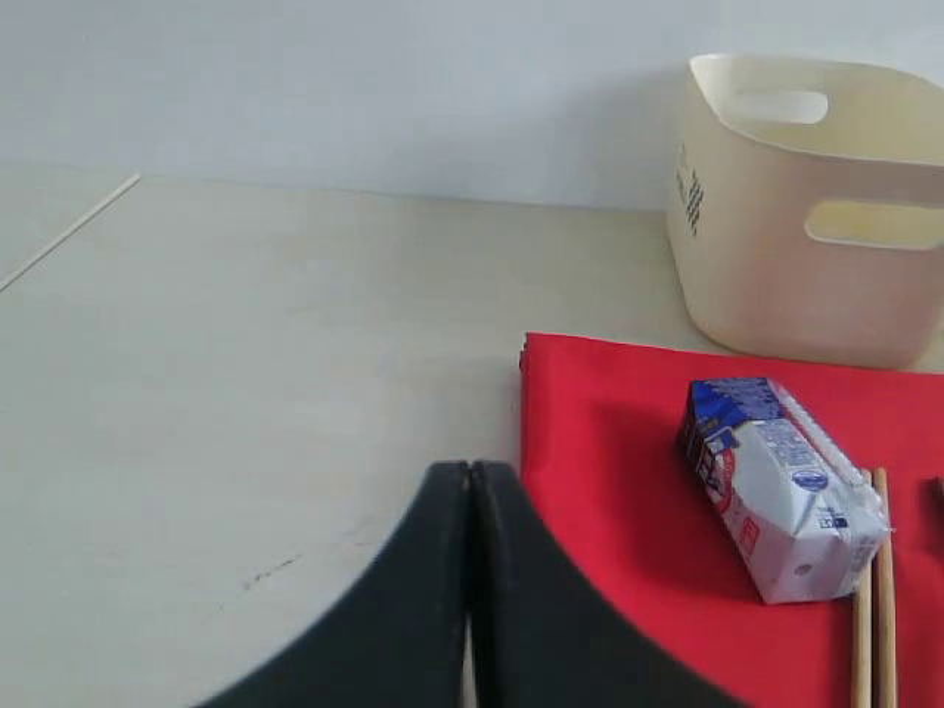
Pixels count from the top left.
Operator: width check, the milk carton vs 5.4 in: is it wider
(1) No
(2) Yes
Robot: (1)
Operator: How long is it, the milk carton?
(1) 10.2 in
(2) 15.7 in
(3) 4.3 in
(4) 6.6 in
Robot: (3)
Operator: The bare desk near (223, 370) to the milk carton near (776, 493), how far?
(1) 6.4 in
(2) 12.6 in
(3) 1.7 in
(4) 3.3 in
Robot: (2)
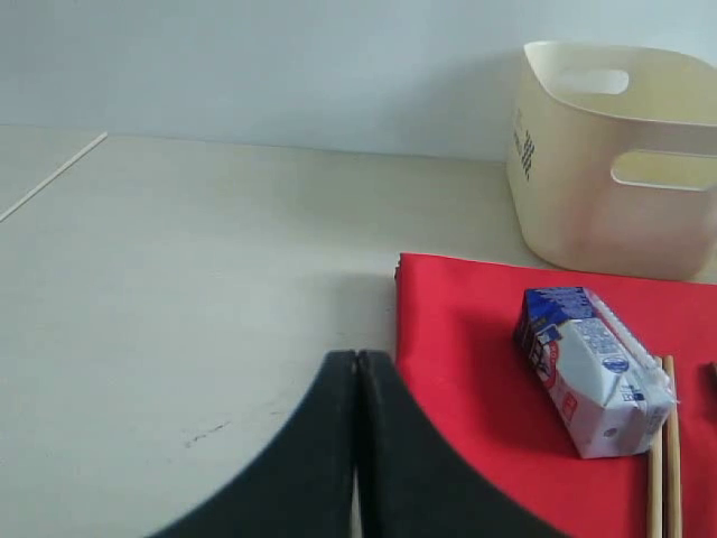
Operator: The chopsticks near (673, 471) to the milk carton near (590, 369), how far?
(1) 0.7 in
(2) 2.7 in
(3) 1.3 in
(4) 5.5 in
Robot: (2)
